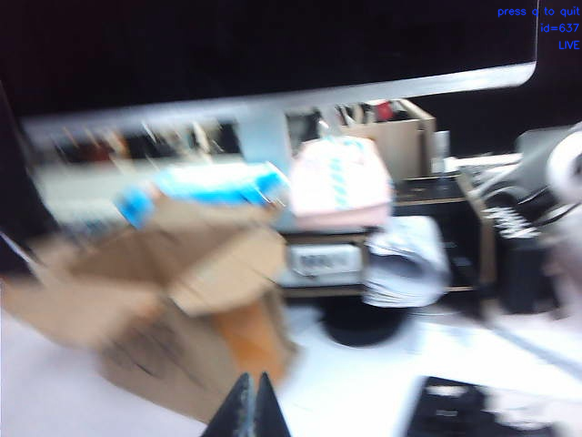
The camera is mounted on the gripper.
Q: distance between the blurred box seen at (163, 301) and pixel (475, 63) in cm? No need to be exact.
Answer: 38
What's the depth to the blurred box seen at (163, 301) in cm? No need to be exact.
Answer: 30
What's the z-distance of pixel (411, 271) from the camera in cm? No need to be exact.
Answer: 44
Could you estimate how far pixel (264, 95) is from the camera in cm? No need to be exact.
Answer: 49
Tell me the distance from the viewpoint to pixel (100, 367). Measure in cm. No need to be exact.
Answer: 48
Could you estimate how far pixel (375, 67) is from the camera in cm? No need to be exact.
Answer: 45
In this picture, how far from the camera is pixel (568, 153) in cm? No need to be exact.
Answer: 51
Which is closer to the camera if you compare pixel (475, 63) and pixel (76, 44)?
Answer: pixel (475, 63)
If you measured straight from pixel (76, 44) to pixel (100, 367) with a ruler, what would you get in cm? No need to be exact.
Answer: 39
